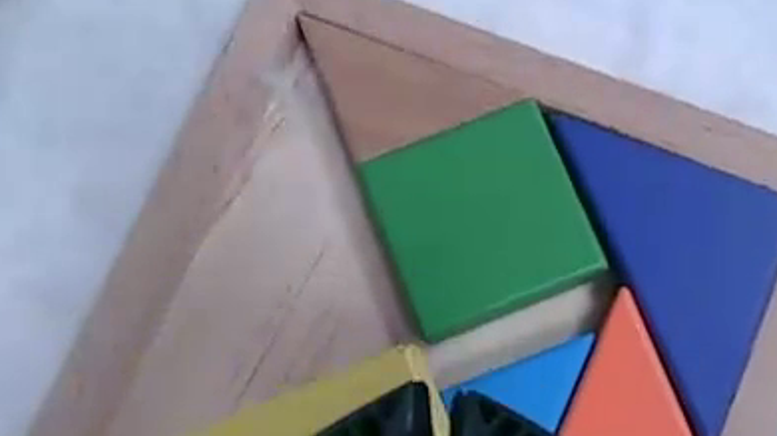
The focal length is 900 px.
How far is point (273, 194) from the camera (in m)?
0.172
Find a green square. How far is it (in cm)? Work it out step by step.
Position in the image: (479, 212)
Edge pixels: (388, 257), (571, 181)
Apparent size = sqrt((571 - 388)^2 + (257 - 181)^2) = 198 px
True size ≈ 3.5 cm
Depth = focal length * true size / apparent size = 900 * 3.5 / 198 = 15.9 cm
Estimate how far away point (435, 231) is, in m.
0.160
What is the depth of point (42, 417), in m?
0.160
